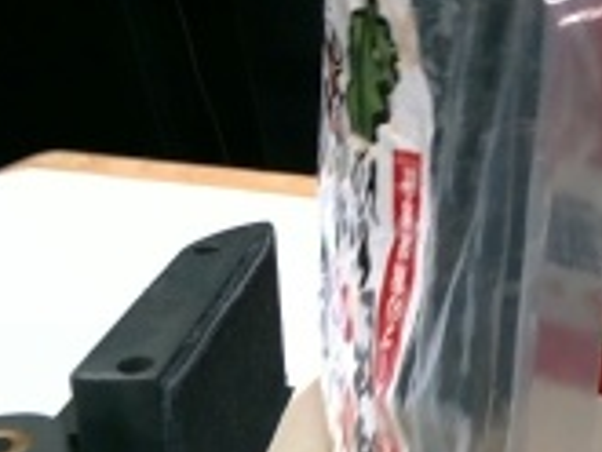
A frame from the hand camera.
Which one is deeper in the image, pixel column 173, row 136 or pixel column 100, row 227?
A) pixel column 173, row 136
B) pixel column 100, row 227
A)
If you measured straight from pixel column 67, row 85 to pixel column 100, row 227 with a ruler, what would you get?
A) 1.08 m
B) 0.71 m
A)
Farther one, pixel column 184, row 38 or pixel column 151, row 180?
A) pixel column 184, row 38
B) pixel column 151, row 180
A)
Quick check: how far is pixel column 52, row 195 from pixel column 144, row 71?
A) 1.70 m
B) 2.97 m
C) 0.98 m
D) 0.56 m
C)
Would you say pixel column 67, row 85 or pixel column 52, row 195 is farther from the camera?
A) pixel column 67, row 85
B) pixel column 52, row 195
A)
From the camera, how far is pixel column 144, row 71?
A) 0.76 m
B) 3.39 m
C) 0.36 m
D) 1.60 m
D)
